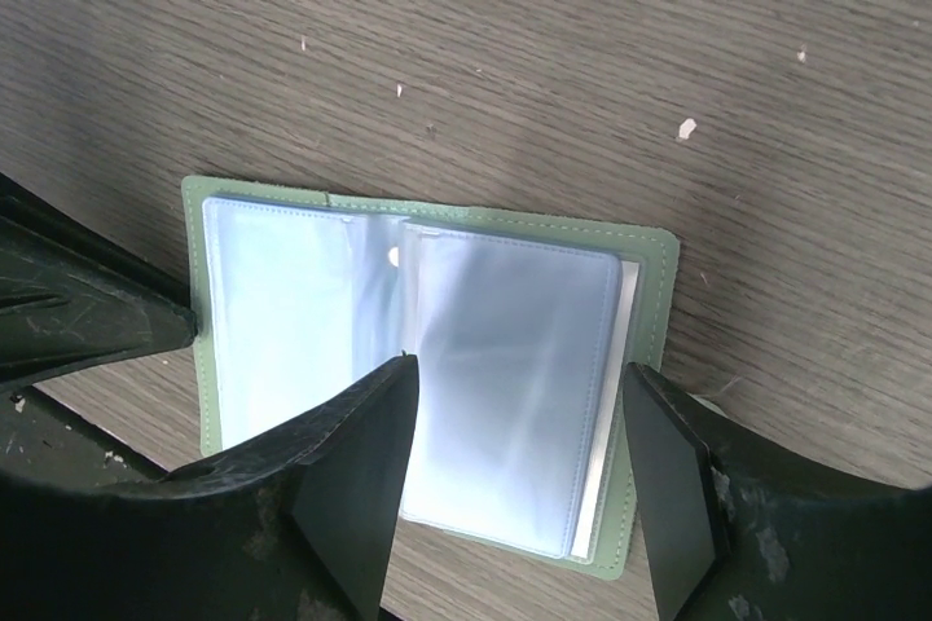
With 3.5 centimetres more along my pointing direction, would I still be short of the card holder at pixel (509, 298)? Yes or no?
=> no
